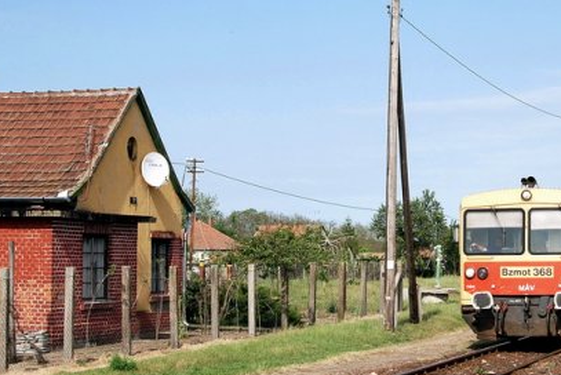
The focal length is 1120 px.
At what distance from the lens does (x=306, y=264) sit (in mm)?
38338

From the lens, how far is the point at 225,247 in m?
73.7

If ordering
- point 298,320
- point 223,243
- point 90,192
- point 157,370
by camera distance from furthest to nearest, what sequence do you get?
point 223,243 > point 298,320 > point 90,192 > point 157,370

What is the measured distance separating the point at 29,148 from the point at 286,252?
437 inches

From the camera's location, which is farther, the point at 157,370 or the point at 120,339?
the point at 120,339

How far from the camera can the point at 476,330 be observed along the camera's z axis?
2064 centimetres

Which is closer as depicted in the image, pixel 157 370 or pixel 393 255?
pixel 157 370

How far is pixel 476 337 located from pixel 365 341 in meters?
3.57

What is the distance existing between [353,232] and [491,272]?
52.5 metres

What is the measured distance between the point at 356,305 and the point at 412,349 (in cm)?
1638

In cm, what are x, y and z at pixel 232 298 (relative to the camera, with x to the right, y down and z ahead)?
(-132, 306, 3124)

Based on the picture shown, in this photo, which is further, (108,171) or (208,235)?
(208,235)

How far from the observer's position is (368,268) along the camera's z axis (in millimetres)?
37414

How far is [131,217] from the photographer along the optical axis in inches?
1010

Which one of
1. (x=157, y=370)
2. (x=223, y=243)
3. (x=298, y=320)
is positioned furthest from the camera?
(x=223, y=243)

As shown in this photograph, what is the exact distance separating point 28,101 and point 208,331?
733 centimetres

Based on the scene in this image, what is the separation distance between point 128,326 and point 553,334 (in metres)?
7.63

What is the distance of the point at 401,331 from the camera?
25193 mm

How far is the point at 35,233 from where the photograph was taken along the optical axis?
22962mm

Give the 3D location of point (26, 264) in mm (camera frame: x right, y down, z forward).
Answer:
(-5083, 1531, 22980)

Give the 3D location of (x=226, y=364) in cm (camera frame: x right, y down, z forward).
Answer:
(-89, 295, 1885)

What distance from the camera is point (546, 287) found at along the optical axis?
2004cm

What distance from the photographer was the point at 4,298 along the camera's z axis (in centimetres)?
1745
